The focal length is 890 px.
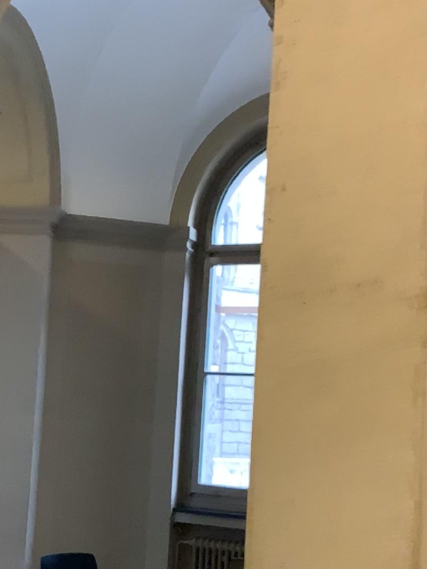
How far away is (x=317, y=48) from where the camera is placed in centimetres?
280

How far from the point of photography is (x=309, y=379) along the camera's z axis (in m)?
2.61

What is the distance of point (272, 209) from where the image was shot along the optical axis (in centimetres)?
278

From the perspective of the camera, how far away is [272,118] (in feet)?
9.31

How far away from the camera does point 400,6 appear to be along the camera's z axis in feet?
8.72

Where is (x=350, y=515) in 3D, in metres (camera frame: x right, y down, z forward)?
(0.38, 0.64, 2.45)

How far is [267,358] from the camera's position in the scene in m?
2.68

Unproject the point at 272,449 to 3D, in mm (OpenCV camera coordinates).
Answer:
(176, 492, 2627)

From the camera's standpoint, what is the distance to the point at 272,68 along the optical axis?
290cm

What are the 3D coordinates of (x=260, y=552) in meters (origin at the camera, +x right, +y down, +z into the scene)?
(0.14, 0.80, 2.59)

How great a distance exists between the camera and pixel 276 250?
274 centimetres

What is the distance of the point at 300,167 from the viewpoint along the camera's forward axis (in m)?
2.75
